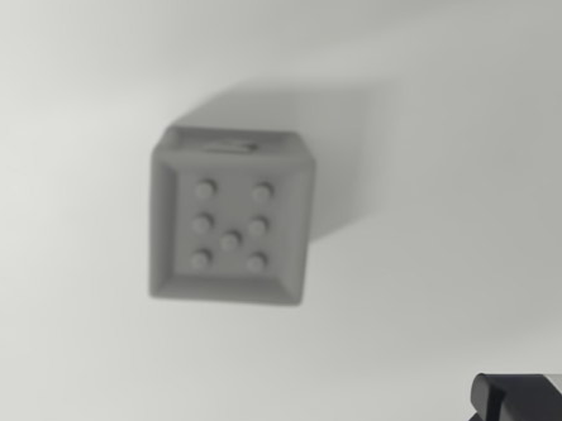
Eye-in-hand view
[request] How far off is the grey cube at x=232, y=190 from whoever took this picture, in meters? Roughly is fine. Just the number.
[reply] 0.22
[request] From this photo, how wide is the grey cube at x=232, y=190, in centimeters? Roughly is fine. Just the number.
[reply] 5
